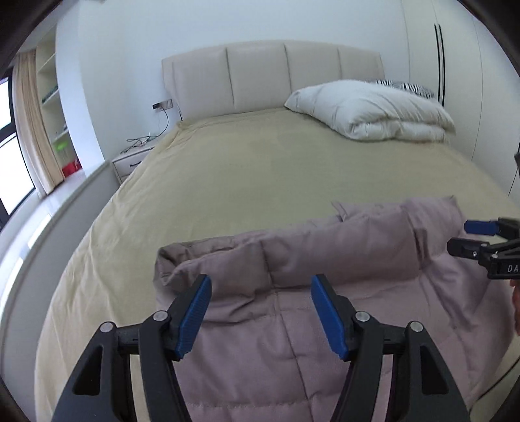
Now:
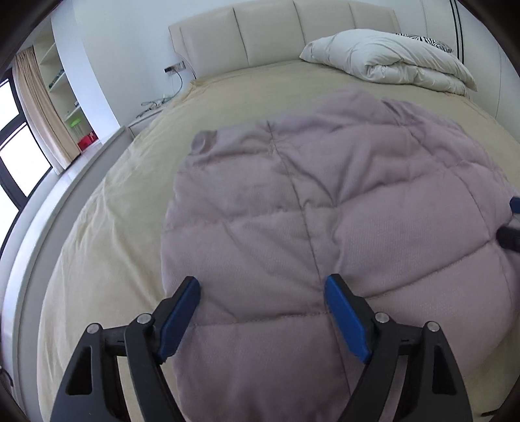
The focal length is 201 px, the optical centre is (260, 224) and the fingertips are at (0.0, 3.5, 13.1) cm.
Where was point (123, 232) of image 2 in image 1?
[118, 309]
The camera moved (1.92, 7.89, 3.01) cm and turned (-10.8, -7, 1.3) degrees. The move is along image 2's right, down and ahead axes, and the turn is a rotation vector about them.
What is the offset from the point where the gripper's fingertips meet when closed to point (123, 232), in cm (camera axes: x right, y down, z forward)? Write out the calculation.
In image 1: (118, 309)
Lens distortion: too large to triangulate
Estimated depth: about 24.7 cm
Right of the camera: about -20.4 cm
Down from the camera: about 1.2 cm
From the fingertips = (right, down, depth) - fingertips = (-20.4, 1.2, 24.7) - (0.0, 3.5, 13.1) = (-20.4, -2.3, 11.6) cm
Between the fingers? no
